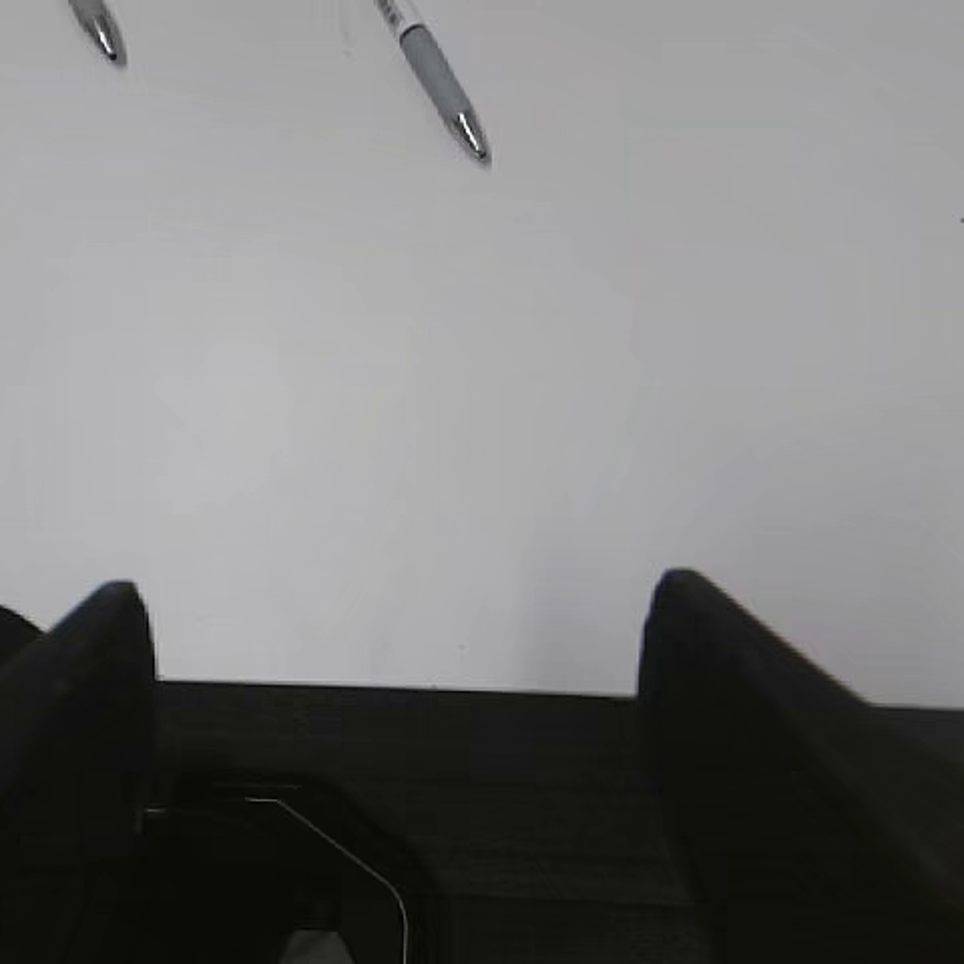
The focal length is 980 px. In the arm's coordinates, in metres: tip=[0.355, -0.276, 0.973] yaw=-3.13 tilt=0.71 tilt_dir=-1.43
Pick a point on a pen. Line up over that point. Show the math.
Pen: at (416, 41)
Going straight down, the gripper lands at: (455, 691)
Gap right in the picture ≈ -0.008 m
Gap up in the picture ≈ 0.224 m
Picture right, in the arm's axes = (cos(yaw), sin(yaw)) = (cos(-3.13), sin(-3.13)) = (-1.000, -0.012)
Picture up, in the arm's axes = (-sin(yaw), cos(yaw)) = (0.012, -1.000)
Move = gap right × picture right + gap up × picture up = -0.008 × (-1.000, -0.012) + 0.224 × (0.012, -1.000) = (0.011, -0.224) m
Target = tip + move = (0.355, -0.276) + (0.011, -0.224) = (0.366, -0.500) m
Distance to move = √(0.011² + (-0.224)²) = 0.224 m
Lined up already (within 0.02 m)? 0.224 ≥ 0.02, so no
